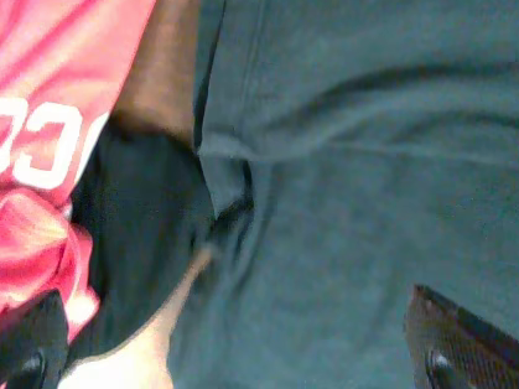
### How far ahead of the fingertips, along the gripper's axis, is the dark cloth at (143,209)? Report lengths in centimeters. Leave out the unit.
15.7

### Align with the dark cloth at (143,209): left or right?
left

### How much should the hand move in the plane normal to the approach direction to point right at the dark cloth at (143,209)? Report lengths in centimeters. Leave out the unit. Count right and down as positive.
(-6.3, 7.1)

